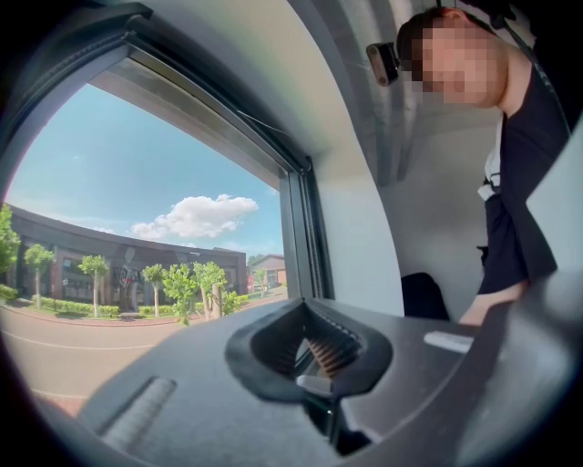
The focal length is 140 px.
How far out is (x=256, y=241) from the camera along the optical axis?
1.565 ft

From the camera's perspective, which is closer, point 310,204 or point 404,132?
point 310,204

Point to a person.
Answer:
[519, 181]

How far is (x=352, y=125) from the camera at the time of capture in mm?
471

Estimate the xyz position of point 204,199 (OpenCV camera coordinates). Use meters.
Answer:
(-0.259, -0.092, 0.345)

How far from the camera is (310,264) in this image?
19.23 inches

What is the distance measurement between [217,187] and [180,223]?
15.7 centimetres

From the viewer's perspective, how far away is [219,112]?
30.0 centimetres

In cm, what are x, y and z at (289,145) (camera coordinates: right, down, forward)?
(-2.5, -32.9, 47.5)

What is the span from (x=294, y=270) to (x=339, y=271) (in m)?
0.166

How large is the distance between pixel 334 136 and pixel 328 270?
572 millimetres

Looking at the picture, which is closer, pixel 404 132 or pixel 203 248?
pixel 203 248

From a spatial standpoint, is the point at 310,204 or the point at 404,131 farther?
the point at 404,131

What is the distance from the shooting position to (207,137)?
0.348m

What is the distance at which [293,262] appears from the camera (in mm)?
524

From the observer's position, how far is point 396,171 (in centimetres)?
107.4

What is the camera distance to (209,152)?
0.361 meters

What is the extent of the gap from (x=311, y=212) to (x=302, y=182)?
5.84 inches
